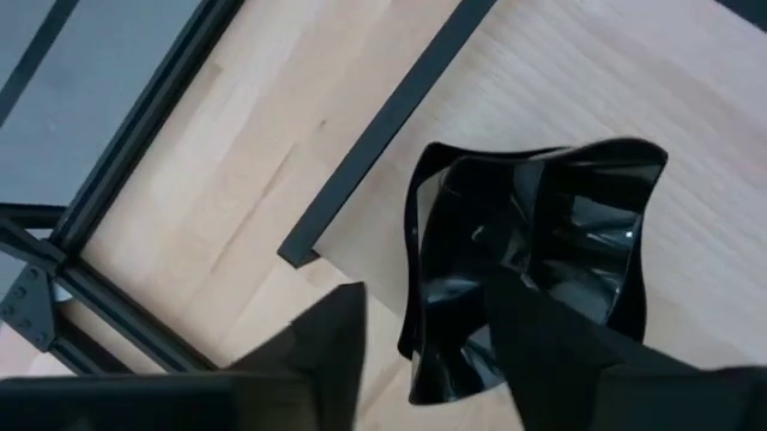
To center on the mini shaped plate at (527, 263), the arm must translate right.
